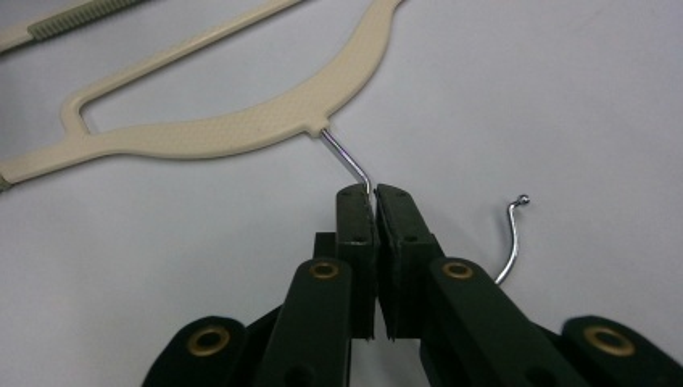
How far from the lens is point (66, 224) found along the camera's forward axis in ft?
0.37

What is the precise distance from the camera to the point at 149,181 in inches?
4.70

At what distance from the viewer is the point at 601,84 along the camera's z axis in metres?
0.13

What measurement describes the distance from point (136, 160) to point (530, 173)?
0.14m

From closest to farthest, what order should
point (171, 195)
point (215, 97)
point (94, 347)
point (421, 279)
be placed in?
point (421, 279) → point (94, 347) → point (171, 195) → point (215, 97)

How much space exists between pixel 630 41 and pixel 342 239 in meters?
0.16

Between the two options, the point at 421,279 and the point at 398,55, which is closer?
the point at 421,279

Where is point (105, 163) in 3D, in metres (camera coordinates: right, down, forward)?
(-0.084, -0.011, 0.124)

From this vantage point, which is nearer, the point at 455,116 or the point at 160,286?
the point at 160,286

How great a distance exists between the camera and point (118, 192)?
4.64 inches

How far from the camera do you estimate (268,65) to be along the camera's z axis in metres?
0.14

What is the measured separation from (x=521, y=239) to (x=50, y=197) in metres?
0.15

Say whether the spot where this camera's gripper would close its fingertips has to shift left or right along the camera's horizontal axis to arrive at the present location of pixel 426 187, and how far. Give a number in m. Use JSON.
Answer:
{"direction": "right", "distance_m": 0.019}

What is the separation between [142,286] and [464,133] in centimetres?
11.6

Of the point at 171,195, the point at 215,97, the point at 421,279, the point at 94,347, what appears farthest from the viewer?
the point at 215,97

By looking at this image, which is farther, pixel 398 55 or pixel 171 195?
pixel 398 55

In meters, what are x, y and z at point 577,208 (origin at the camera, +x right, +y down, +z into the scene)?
(0.075, 0.005, 0.110)

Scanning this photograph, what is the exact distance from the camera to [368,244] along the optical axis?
2.82 inches

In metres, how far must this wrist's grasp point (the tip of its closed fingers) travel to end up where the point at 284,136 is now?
0.04

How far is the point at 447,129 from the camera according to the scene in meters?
0.13

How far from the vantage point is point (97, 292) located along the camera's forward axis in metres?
0.10

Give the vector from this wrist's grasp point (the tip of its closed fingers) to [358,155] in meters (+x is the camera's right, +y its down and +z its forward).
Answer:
(-0.003, -0.022, 0.009)

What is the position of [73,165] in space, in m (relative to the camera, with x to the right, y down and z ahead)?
(-0.096, -0.011, 0.125)

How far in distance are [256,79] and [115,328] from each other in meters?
0.10

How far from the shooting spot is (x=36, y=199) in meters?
0.12

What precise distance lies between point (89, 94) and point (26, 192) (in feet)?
0.15

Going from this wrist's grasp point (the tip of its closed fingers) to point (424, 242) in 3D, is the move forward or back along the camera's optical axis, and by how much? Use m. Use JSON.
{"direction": "back", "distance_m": 0.042}
